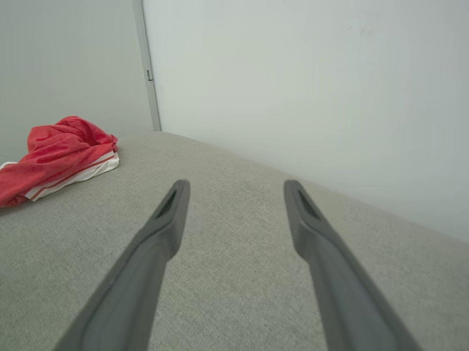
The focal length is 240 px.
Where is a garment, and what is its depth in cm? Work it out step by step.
Location: (49, 158)
Opposite edges: (27, 138), (50, 194)
Span in the image = √((50 − 27)² + (194 − 138)²) = 61 px
Real span ≈ 9.2 cm
Distance = focal length × real span / span in the image = 240 × 9.2 / 61 = 36.2 cm
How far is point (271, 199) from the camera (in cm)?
37.8
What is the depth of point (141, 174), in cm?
42.8
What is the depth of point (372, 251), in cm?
29.1
